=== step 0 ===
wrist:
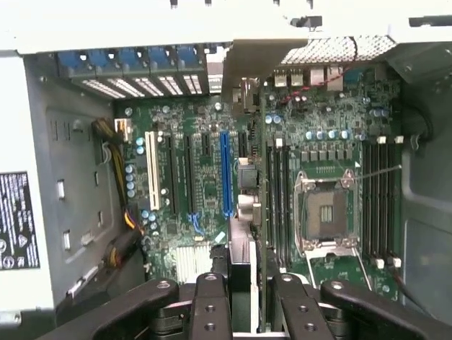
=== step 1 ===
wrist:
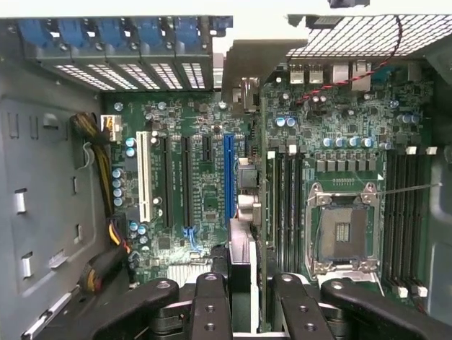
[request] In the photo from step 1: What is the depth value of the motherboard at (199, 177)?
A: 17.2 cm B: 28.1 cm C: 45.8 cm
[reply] B: 28.1 cm
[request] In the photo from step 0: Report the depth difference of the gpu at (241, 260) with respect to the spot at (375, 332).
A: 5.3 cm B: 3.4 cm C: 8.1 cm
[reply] B: 3.4 cm
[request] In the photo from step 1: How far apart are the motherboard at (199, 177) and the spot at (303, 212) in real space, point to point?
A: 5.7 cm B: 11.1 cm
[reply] B: 11.1 cm
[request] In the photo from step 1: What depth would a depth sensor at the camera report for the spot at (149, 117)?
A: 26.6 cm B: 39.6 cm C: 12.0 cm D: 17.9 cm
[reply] A: 26.6 cm
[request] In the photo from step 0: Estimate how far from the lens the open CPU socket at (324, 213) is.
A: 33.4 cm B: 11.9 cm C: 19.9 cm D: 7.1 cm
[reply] A: 33.4 cm
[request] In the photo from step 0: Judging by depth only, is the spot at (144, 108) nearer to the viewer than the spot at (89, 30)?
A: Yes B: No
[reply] B: No
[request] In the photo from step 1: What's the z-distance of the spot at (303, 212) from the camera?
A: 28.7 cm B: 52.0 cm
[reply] A: 28.7 cm
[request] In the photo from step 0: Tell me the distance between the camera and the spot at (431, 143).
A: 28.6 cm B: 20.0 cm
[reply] A: 28.6 cm
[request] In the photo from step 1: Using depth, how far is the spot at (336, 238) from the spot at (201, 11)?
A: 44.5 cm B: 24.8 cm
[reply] B: 24.8 cm
